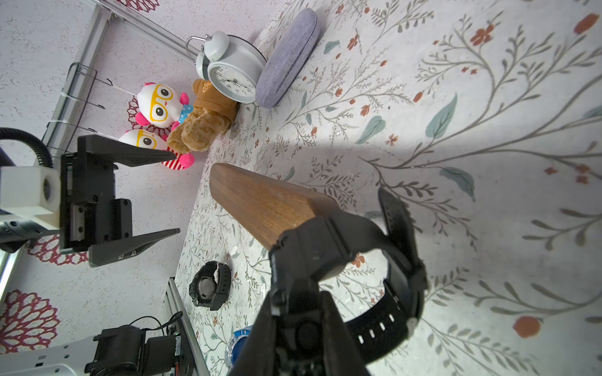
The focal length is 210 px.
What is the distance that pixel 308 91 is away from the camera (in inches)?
12.30

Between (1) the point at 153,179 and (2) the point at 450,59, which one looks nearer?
(2) the point at 450,59

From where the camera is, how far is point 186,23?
64.3cm

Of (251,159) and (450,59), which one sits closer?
(450,59)

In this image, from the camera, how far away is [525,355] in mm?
102

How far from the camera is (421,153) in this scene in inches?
6.42

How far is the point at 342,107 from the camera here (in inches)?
9.73

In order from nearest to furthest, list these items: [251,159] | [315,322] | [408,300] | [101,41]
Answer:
[315,322] < [408,300] < [251,159] < [101,41]

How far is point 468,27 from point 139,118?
781mm

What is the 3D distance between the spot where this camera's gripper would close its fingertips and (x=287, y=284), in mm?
25

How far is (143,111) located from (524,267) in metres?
0.816

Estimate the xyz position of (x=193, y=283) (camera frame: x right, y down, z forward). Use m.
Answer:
(-0.183, 0.161, 0.366)

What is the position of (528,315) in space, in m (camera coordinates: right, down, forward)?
(0.114, 0.061, 0.105)

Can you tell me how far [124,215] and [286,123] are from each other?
25.0cm

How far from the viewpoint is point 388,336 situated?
0.334 feet

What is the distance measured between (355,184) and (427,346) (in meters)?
0.123

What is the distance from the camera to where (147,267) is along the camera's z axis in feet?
2.292

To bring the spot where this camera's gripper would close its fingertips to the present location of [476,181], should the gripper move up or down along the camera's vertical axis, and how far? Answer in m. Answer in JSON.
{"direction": "up", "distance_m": 0.052}

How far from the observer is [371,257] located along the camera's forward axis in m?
0.175

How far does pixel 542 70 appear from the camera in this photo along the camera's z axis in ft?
0.398

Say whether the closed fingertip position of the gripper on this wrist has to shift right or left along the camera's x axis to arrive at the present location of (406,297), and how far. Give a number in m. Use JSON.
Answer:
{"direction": "right", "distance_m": 0.052}

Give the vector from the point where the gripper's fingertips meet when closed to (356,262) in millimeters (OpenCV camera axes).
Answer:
(51, 13, 89)

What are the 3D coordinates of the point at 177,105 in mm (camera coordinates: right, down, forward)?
(-385, -234, 668)

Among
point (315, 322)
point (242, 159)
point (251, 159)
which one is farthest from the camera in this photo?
point (242, 159)

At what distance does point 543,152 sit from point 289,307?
152 millimetres

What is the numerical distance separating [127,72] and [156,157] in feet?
1.868

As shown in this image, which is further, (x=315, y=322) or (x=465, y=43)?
(x=465, y=43)
